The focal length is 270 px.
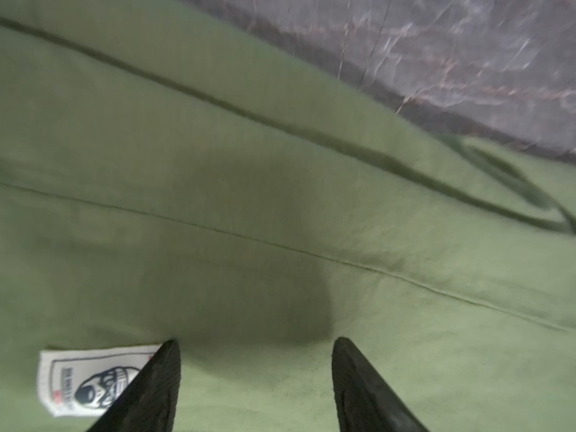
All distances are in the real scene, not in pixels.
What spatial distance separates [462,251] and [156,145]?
0.408 feet

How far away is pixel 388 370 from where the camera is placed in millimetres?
118

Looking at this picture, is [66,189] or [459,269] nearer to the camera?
[66,189]

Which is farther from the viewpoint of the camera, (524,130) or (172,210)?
(524,130)

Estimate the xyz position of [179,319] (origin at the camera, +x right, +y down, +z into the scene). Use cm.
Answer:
(-4.1, 3.6, 9.6)

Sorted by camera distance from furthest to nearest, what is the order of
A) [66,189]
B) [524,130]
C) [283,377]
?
[524,130] → [283,377] → [66,189]

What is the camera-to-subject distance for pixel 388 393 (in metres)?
0.07

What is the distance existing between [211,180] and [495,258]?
4.57 inches

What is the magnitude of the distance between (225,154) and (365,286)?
0.241ft

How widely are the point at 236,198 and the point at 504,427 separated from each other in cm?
14.9

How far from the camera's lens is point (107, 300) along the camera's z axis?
90mm

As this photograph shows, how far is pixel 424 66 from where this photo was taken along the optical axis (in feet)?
0.39

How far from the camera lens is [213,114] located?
0.09m

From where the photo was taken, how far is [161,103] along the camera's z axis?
0.288 ft

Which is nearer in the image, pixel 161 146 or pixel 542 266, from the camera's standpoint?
pixel 161 146

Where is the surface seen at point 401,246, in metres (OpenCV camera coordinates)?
(0.044, 0.011, 0.111)

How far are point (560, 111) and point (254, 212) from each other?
14.6cm

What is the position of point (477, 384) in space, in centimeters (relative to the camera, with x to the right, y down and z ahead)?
(7.8, 6.6, 12.3)

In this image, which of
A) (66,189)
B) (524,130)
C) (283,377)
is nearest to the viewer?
(66,189)

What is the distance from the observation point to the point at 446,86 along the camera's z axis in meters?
0.12

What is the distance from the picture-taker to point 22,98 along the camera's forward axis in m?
0.07

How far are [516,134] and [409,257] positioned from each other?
0.08 meters

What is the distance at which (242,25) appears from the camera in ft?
0.33
